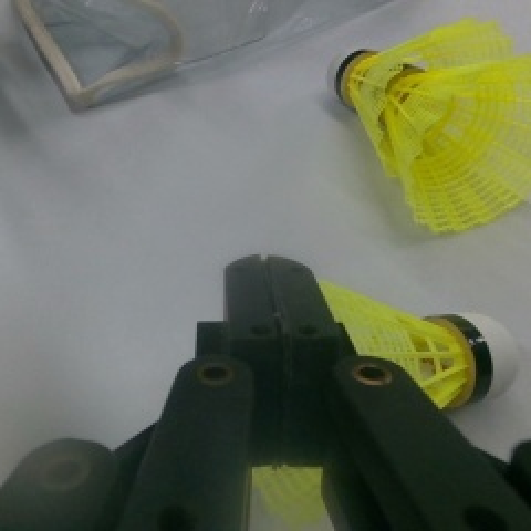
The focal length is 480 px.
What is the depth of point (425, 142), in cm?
20.5
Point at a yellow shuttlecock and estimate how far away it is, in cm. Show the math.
Location: (467, 107)
Edges: (424, 35), (523, 195)
Span in the image = √((523 − 424)² + (195 − 35)²) = 188 px
Physical span ≈ 7.2 cm
Depth = focal length × physical span / span in the image = 480 × 7.2 / 188 = 18.4 cm
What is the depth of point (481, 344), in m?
0.12
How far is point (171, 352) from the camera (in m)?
0.17
